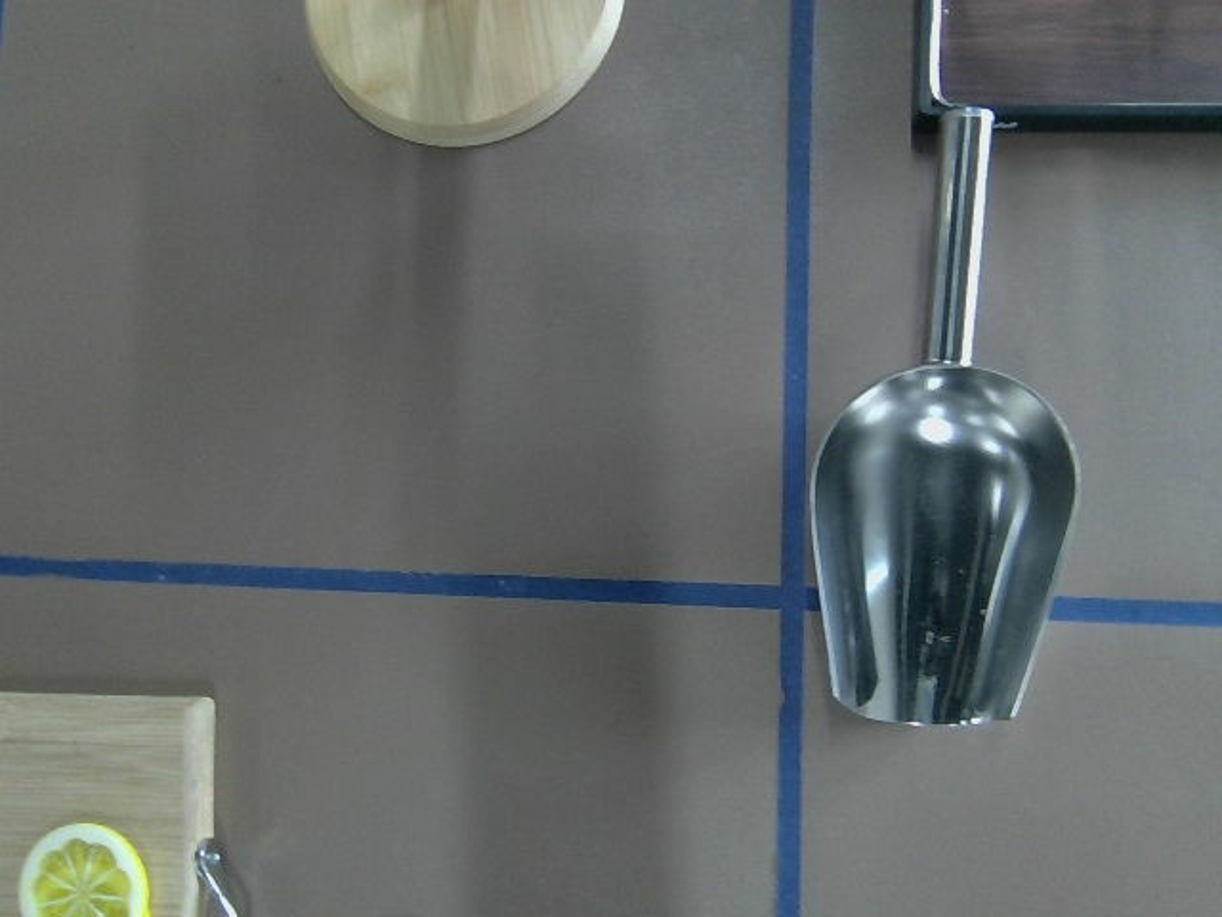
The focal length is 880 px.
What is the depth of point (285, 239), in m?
0.419
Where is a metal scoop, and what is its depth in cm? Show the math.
Location: (944, 488)
Endpoints: (859, 397), (1074, 450)
Apparent span = √((1074 − 859)² + (450 − 397)²) = 221 px
Physical span ≈ 8.0 cm
Depth = focal length × physical span ÷ apparent span = 880 × 8.0 ÷ 221 = 31.9 cm
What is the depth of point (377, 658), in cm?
39.9
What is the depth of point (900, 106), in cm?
39.0
